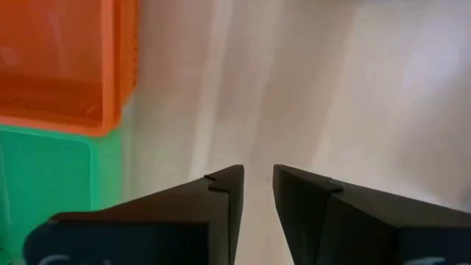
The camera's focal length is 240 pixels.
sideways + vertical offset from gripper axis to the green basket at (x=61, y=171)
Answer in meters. Aligning the claw with the green basket at (x=61, y=171) in the gripper frame takes 0.142 m to the left and 0.031 m down.
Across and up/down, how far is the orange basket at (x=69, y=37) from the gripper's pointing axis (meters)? Shift 0.119 m to the left and 0.062 m up.
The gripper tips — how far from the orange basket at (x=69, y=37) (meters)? Around 0.150 m to the orange basket at (x=69, y=37).
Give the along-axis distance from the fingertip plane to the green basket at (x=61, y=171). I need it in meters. I'd say 0.059 m.
